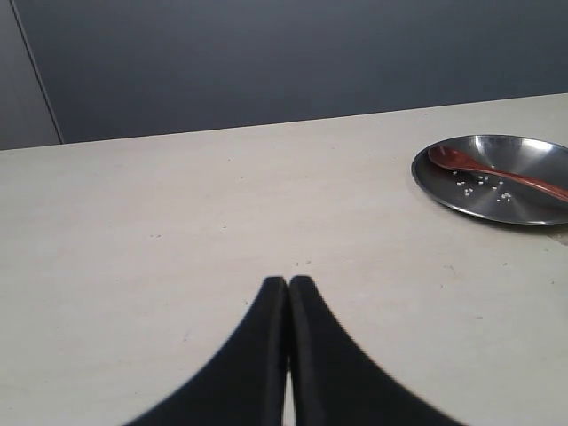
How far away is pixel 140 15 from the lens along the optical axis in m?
0.811

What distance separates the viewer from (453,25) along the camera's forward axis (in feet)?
2.793

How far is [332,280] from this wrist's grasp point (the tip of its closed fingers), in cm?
27.4

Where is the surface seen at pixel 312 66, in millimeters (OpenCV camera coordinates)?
(60, -253, 871)

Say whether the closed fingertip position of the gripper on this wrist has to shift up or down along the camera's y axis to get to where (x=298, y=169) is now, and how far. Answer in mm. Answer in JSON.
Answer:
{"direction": "up", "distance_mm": 62}

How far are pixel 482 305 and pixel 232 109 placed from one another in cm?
66.7

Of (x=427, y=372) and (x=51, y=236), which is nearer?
(x=427, y=372)

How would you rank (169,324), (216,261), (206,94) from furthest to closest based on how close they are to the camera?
(206,94) → (216,261) → (169,324)

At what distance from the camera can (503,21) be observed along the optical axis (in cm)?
85.5

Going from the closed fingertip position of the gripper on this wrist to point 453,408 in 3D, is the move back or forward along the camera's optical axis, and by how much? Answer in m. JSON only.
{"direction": "forward", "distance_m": 0.162}

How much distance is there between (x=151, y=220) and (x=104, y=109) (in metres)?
0.513

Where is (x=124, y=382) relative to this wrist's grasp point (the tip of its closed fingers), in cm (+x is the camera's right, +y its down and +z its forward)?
(-11.3, 10.1, 19.1)

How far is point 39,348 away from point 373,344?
25.5cm

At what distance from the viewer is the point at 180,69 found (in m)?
0.861

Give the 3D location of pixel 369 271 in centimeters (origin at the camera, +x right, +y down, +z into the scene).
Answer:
(7.9, 7.0, 39.4)

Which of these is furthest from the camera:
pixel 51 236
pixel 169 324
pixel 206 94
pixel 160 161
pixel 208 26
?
pixel 206 94

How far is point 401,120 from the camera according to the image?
68.9 centimetres

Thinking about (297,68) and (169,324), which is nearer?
(169,324)

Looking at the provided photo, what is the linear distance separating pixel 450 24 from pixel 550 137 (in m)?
0.348

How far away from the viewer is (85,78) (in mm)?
867

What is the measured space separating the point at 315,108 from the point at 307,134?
273 mm

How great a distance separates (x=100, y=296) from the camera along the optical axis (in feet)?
1.264

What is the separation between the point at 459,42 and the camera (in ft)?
2.849

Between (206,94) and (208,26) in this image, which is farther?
(206,94)

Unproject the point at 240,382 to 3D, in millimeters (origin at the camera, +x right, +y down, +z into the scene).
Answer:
(-6, 30, 69)

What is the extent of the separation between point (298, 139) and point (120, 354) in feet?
1.316

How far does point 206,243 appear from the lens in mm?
441
